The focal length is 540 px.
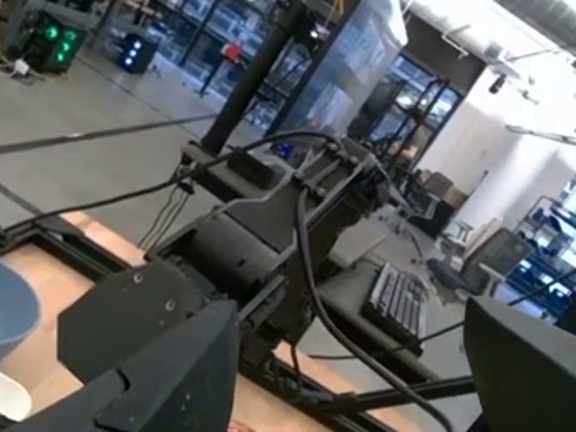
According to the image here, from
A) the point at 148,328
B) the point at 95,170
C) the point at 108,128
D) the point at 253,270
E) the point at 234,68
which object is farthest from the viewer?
the point at 234,68

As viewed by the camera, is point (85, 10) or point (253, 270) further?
point (85, 10)

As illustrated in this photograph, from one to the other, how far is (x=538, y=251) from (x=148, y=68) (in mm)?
4159

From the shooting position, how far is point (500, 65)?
196.90 inches

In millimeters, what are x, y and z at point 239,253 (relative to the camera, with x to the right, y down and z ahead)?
(-32, 25, 361)

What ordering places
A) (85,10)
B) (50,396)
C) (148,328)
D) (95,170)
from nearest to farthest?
(148,328), (50,396), (95,170), (85,10)

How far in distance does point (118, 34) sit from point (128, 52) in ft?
0.645

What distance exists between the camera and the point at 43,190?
9.190 ft

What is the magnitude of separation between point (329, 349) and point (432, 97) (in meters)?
4.465

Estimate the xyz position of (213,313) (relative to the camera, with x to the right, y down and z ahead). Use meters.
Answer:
(-0.013, 0.018, 0.098)

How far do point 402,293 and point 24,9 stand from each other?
4.036 m

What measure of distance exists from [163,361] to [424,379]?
1.060 m

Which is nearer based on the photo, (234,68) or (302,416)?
(302,416)

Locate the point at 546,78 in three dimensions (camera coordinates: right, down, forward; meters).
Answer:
(2.399, -1.267, 4.924)

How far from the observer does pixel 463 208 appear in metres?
5.135

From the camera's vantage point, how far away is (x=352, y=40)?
116.1 cm

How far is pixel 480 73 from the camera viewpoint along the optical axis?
16.612 ft

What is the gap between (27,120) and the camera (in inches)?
136.23

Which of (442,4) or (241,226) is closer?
(241,226)

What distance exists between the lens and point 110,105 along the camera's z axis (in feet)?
15.726

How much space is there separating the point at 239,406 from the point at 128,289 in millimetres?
493

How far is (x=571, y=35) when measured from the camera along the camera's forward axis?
4065 millimetres

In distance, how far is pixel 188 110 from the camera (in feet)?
17.375
